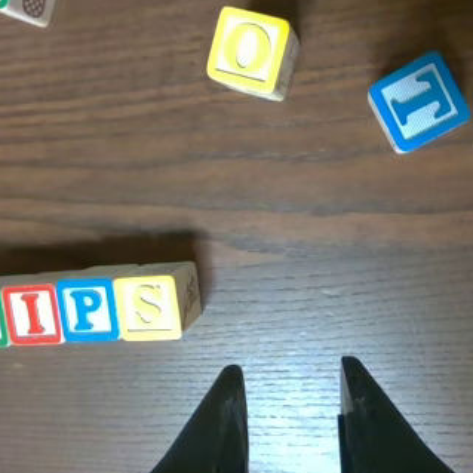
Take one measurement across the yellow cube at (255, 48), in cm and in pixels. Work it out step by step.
Real size: about 3.1 cm
Edges: (244, 91), (264, 15)
Size in pixels = sqrt((264 - 244)^2 + (91 - 15)^2) = 79 px
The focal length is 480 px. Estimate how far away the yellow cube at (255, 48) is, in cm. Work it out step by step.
Depth = focal length * real size / size in pixels = 480 * 3.1 / 79 = 18.8 cm
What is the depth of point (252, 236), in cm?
23.9
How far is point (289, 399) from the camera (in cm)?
24.8
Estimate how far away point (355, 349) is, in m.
0.24
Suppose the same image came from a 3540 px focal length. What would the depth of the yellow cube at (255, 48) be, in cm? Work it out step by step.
Depth = focal length * real size / size in pixels = 3540 * 3.1 / 79 = 138.9 cm
